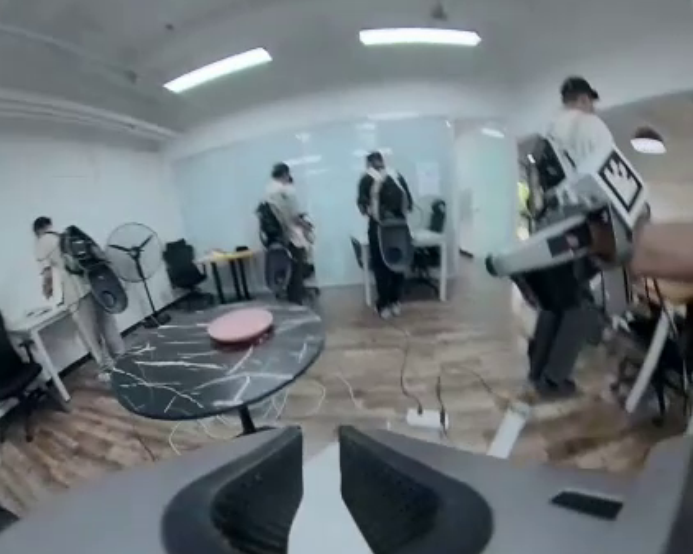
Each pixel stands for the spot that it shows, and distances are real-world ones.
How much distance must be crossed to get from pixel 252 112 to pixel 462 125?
2981 mm

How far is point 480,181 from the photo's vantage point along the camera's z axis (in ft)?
11.398

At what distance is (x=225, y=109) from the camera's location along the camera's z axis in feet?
10.055

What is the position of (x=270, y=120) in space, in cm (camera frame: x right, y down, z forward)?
(-101.2, -222.5, 314.5)

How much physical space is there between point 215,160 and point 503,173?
168.22 inches

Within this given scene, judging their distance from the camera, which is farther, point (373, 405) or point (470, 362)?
point (470, 362)

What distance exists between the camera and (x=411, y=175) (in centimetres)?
335.5

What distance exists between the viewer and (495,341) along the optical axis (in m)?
1.930

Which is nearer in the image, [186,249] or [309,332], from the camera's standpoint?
[309,332]

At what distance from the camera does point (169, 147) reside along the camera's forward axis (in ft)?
10.349

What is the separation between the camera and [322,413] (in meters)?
1.314

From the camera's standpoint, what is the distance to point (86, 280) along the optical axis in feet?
4.506

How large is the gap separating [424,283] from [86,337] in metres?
3.793

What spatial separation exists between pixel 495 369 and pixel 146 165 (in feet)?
15.750

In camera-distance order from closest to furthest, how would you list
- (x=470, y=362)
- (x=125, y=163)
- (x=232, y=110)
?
(x=470, y=362), (x=125, y=163), (x=232, y=110)

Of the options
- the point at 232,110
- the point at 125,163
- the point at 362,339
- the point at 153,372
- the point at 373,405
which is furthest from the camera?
the point at 232,110

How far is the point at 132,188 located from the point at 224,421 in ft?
11.074

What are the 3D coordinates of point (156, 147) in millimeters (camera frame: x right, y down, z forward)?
(-2887, -2151, 3074)

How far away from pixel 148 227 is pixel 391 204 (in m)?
3.005

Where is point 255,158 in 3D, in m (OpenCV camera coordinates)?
(-1.253, -1.716, 3.264)

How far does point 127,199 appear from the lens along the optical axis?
100.36 inches

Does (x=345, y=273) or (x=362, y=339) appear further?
(x=345, y=273)

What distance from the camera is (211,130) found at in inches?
123.49
